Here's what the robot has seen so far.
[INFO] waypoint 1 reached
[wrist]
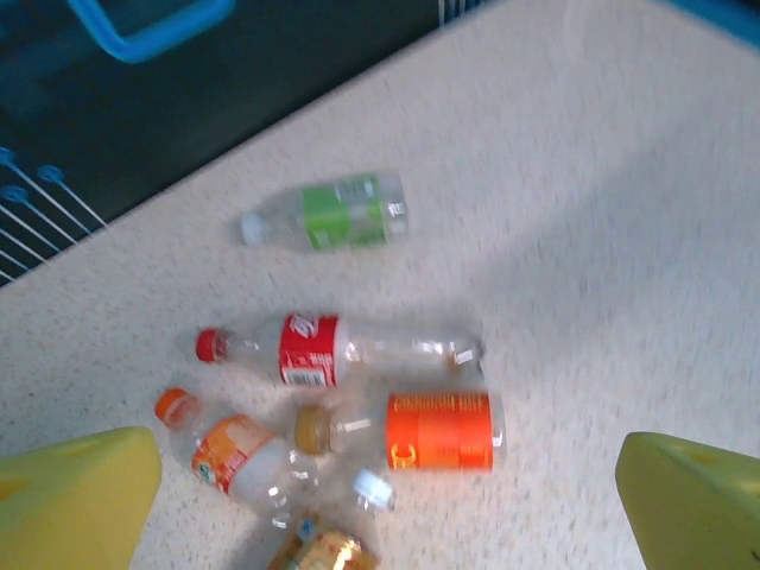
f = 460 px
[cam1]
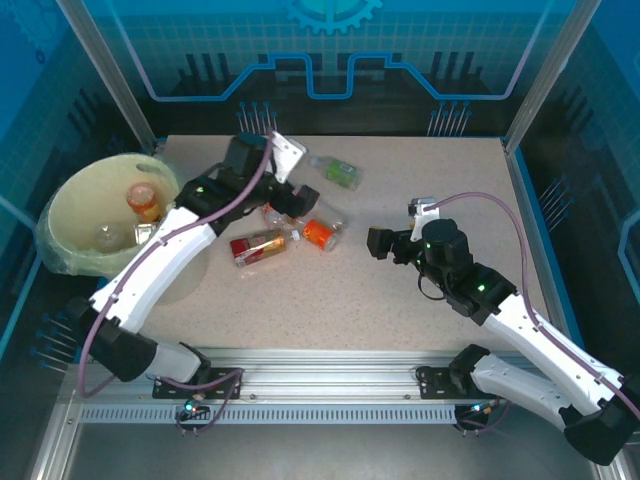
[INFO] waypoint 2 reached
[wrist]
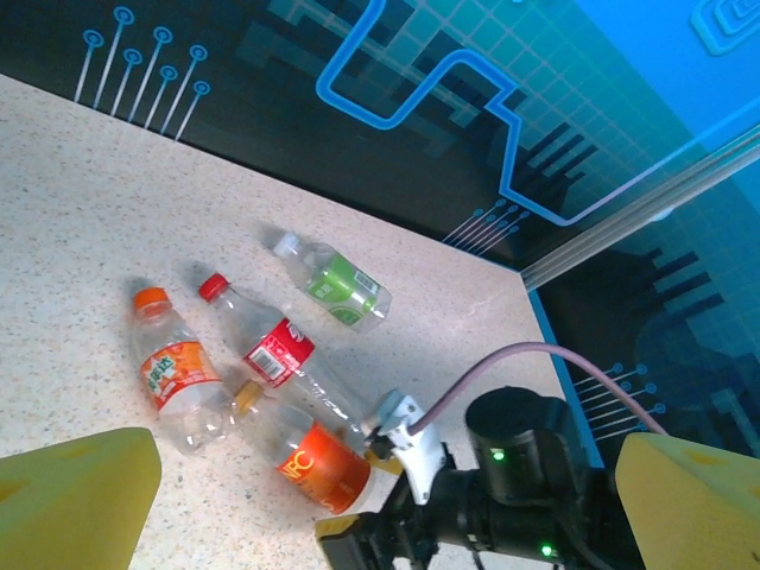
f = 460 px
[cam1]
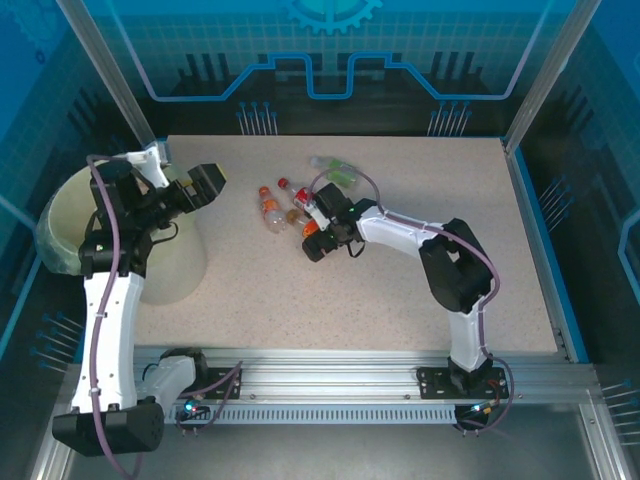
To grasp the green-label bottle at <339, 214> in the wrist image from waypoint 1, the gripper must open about 0.065m.
